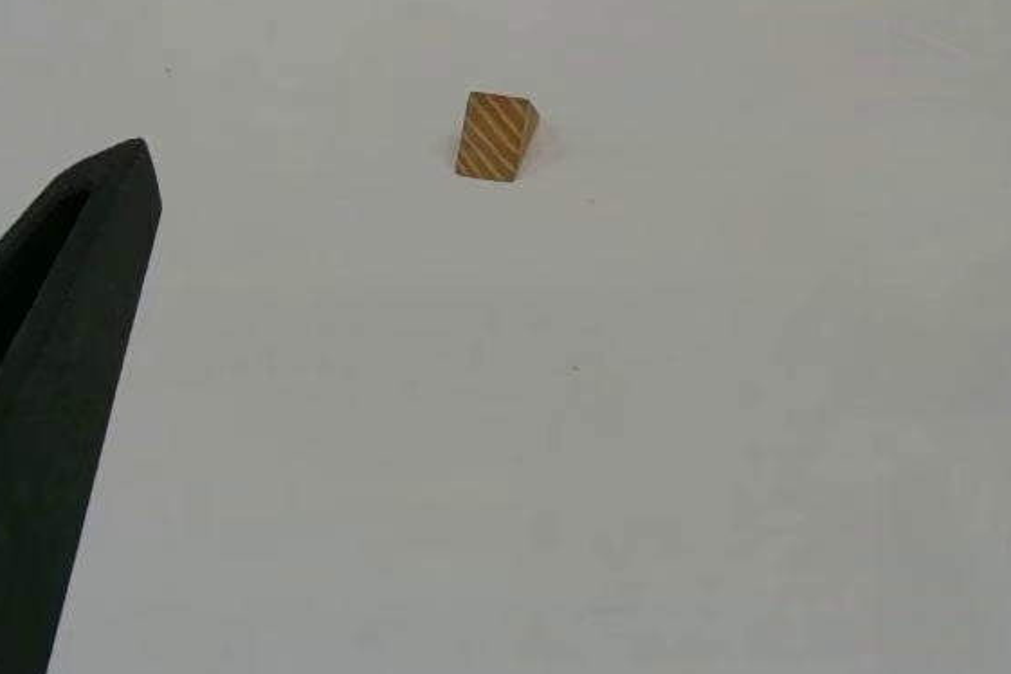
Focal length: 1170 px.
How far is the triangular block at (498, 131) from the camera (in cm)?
46.5
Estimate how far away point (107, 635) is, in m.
0.310
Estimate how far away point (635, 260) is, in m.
0.428
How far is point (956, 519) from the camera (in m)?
0.339
